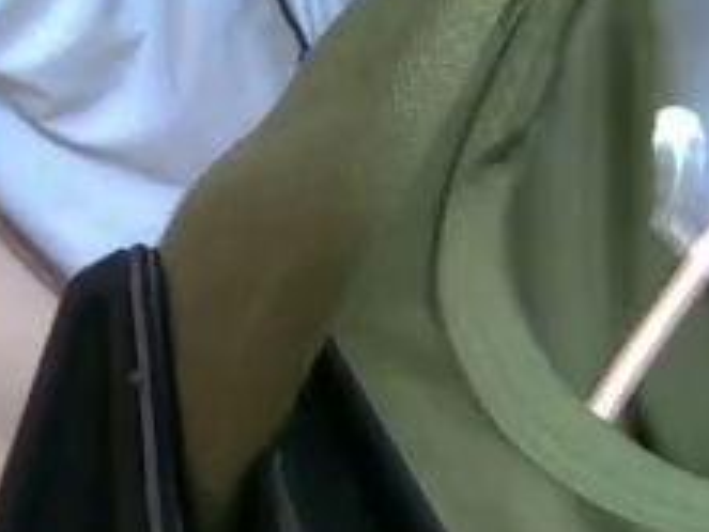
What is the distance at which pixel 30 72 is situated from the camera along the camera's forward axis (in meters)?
0.573

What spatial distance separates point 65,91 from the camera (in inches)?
23.34

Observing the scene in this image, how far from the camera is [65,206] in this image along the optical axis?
2.146 feet

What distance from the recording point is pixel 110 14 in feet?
1.859

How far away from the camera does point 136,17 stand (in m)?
0.574

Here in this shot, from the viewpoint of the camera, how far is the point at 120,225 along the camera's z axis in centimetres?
68.0

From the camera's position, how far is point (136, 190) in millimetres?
669
